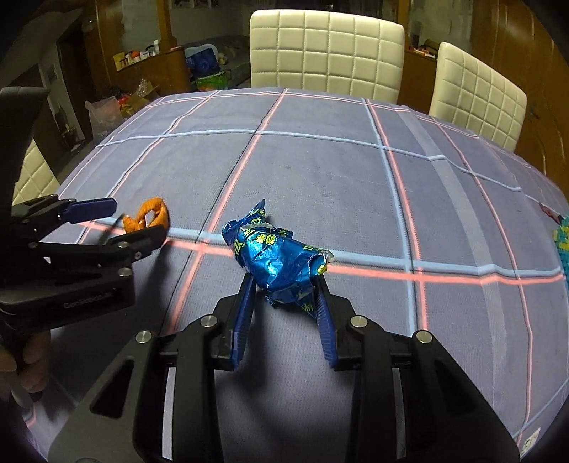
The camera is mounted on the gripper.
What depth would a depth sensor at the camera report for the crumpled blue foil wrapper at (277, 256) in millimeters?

98 mm

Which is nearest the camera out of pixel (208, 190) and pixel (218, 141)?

pixel (208, 190)

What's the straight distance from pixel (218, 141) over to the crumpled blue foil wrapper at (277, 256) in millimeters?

206 mm

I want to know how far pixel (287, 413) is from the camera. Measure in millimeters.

87 mm

